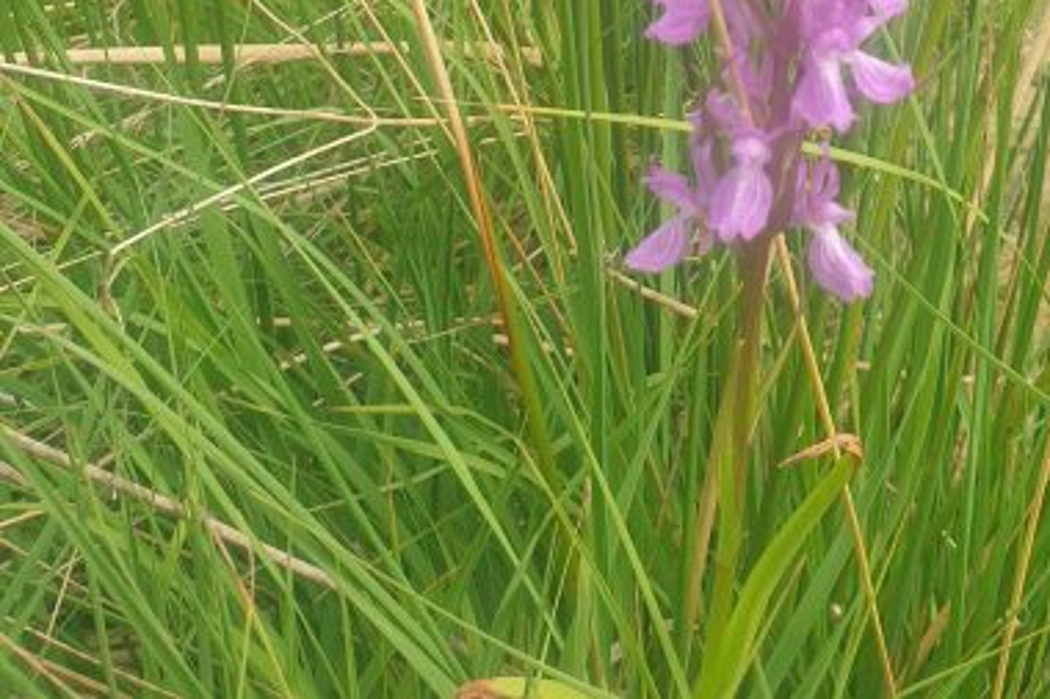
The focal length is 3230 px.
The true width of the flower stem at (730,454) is seven millimetres.
